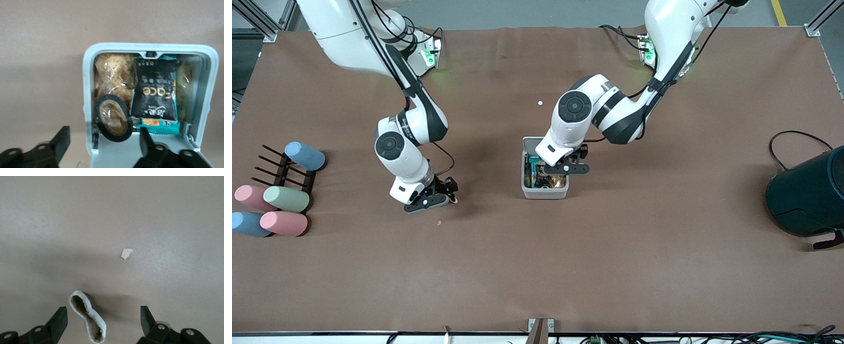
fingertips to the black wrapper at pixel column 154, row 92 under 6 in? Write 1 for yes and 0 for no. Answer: 1
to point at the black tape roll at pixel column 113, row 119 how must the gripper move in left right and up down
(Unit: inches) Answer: 0.4 in to the right, 0.8 in up
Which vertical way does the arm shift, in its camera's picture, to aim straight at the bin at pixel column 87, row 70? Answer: Up
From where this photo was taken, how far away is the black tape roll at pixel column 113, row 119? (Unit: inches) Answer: 6.6 in
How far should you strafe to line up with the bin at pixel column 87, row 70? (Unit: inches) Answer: 0.7 in to the left
